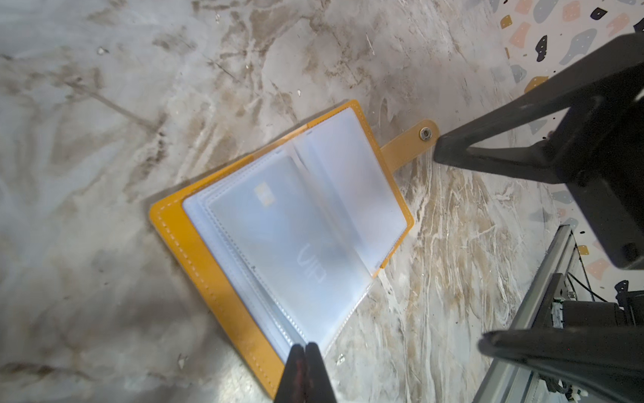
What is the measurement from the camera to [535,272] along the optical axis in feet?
1.309

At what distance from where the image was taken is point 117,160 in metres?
0.099

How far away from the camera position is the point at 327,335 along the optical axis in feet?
0.441

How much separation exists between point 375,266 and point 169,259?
12.2 centimetres

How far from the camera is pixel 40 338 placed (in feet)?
0.244

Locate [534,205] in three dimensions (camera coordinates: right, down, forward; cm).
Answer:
(36.4, 0.7, 47.0)

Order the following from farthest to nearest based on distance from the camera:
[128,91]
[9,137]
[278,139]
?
[278,139] > [128,91] > [9,137]

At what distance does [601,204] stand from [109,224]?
0.723 feet

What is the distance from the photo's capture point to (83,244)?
86mm

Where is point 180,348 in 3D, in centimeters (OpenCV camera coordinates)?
(-5.8, 5.6, 9.8)

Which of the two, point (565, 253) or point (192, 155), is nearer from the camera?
point (192, 155)

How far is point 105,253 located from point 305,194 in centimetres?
9.2

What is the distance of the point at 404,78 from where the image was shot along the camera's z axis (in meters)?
0.267

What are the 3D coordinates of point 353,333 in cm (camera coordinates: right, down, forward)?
(1.9, 7.7, 15.6)

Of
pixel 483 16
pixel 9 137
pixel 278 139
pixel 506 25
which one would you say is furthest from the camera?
pixel 506 25

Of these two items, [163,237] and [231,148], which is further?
[231,148]

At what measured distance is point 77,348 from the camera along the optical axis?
0.260 feet

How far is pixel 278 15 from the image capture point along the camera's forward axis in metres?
0.176

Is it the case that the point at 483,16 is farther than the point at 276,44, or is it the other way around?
the point at 483,16

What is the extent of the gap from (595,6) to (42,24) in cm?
79.6

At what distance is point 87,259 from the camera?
0.086 meters

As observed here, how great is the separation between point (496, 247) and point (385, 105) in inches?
8.76

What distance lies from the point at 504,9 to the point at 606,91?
2.199 ft
